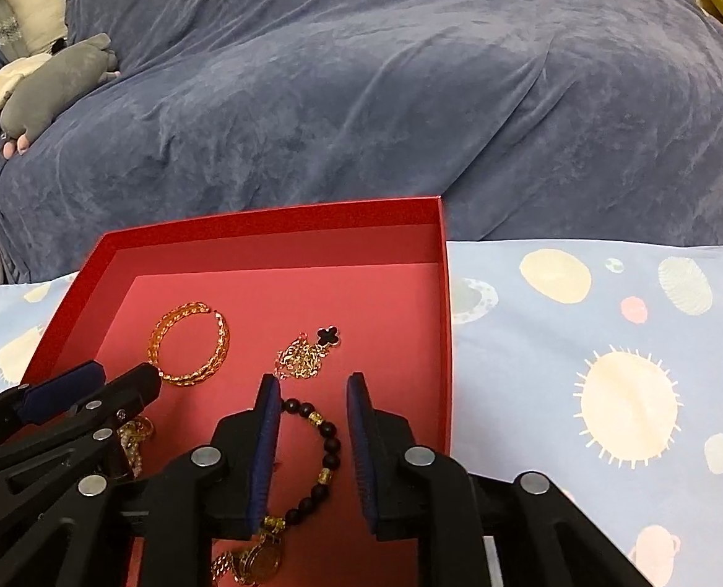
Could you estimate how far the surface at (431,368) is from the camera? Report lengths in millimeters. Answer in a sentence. I'd estimate 185 mm.
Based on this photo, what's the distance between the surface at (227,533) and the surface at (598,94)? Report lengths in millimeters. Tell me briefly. Around 703 mm, point to point.
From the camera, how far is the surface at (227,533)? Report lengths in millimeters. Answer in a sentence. The depth is 61 mm.
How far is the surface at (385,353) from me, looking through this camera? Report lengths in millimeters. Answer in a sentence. That's 195 mm.
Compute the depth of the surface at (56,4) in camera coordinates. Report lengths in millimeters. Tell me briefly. 809 mm or so.
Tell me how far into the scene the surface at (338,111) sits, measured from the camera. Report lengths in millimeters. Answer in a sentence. The camera is 559 mm from the surface at (338,111).
